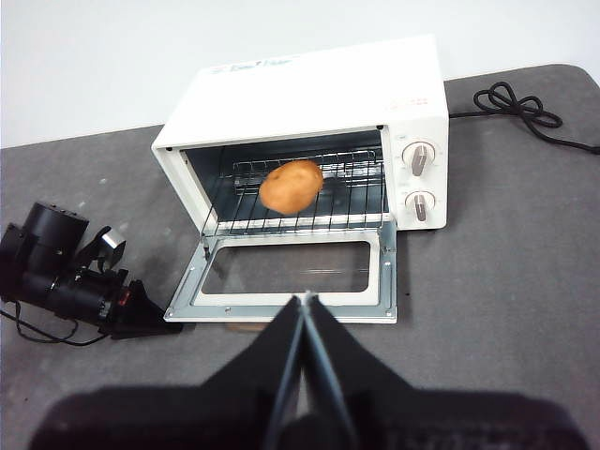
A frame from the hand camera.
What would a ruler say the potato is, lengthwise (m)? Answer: 0.089
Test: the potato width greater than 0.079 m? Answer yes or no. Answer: no
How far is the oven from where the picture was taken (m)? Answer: 0.554
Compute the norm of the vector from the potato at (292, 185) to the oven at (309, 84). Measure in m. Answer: 0.136
